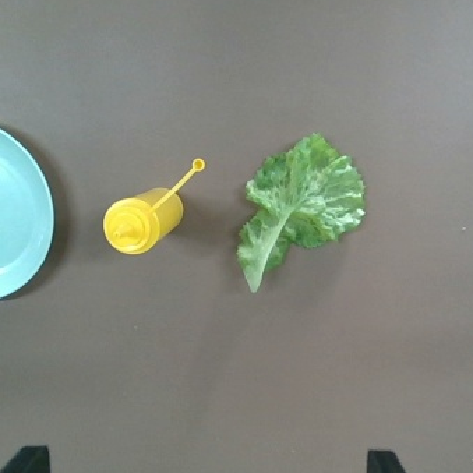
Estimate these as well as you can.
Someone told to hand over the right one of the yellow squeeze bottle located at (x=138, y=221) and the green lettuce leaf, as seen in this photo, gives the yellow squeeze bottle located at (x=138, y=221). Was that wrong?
yes
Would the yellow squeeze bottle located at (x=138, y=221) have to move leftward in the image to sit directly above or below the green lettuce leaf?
no
